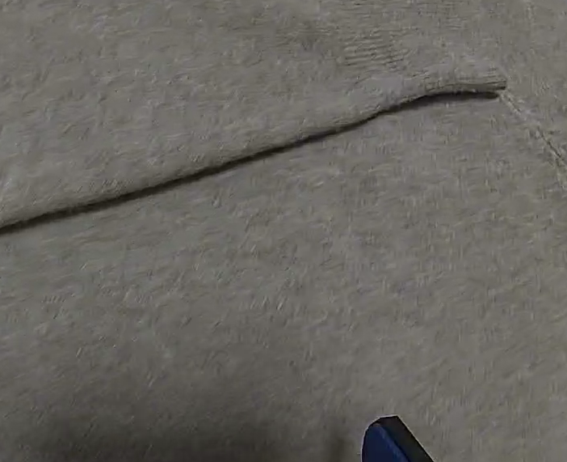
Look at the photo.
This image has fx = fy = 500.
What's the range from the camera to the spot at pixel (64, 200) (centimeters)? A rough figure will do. 15
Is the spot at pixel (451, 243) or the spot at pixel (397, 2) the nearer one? spot at pixel (451, 243)
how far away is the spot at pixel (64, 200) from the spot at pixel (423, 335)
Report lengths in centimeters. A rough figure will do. 13
